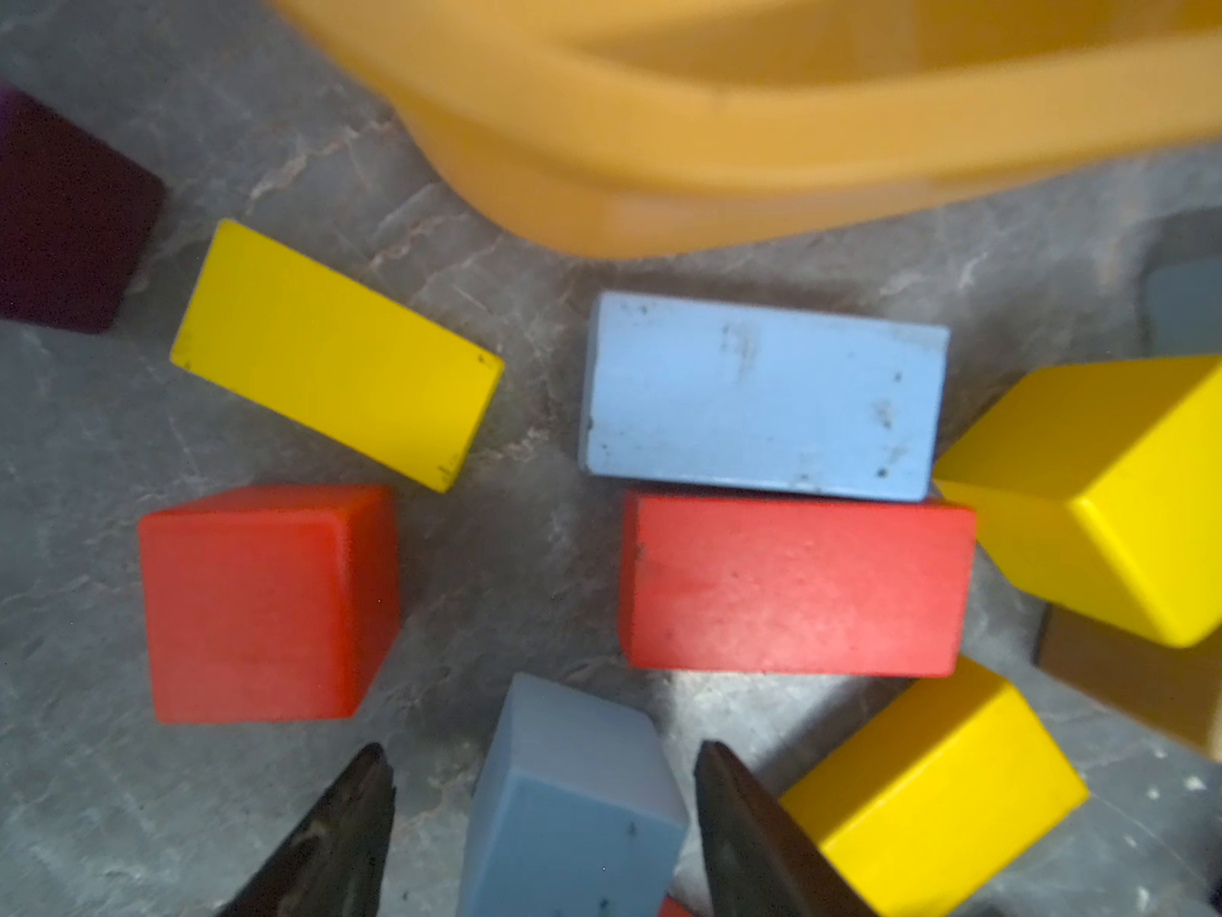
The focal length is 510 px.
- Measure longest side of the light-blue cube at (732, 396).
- 6 centimeters.
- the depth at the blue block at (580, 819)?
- 8 centimeters.
